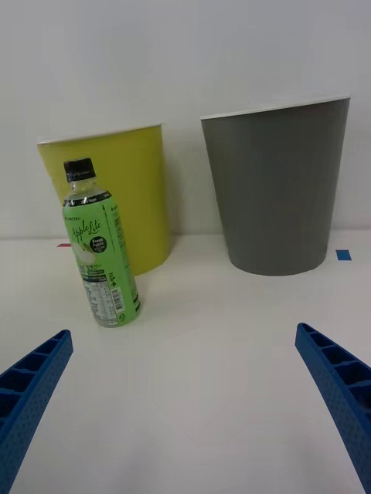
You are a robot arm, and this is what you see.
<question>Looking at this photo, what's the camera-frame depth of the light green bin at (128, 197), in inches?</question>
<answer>17.8</answer>
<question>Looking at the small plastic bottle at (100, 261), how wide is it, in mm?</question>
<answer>59</answer>
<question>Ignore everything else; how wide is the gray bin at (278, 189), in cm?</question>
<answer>16.9</answer>
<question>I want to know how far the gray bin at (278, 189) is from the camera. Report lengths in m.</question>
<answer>0.389</answer>
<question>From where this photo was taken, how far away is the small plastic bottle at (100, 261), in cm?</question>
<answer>34.5</answer>
